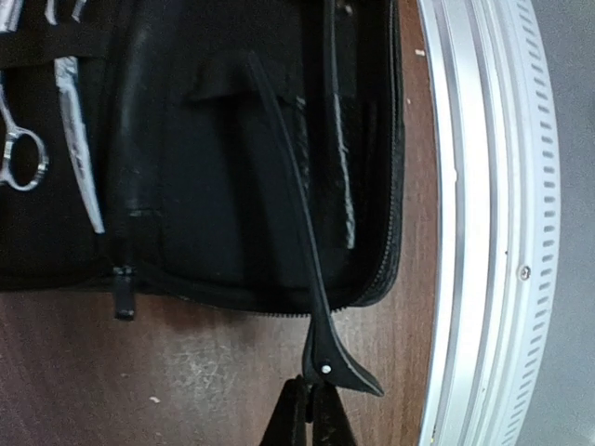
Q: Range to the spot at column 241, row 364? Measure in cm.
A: 13.8 cm.
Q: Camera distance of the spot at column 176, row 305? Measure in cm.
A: 12.7 cm.
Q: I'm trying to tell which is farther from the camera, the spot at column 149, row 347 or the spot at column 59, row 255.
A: The spot at column 149, row 347.
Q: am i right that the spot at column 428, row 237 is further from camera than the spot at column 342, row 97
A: Yes.
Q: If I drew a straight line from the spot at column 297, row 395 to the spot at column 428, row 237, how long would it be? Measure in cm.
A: 11.1 cm.
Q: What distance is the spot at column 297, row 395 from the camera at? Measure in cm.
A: 8.1 cm.
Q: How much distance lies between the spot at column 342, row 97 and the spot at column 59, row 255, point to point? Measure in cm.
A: 13.1 cm.
